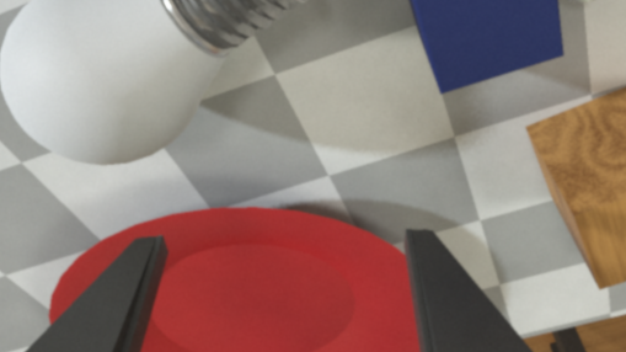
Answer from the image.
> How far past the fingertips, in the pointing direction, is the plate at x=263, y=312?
approx. 0.059 meters
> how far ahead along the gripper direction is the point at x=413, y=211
approx. 0.065 meters
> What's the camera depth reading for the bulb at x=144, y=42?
approx. 0.116 meters
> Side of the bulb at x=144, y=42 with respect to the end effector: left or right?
left
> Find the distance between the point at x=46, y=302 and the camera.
approx. 0.234 meters
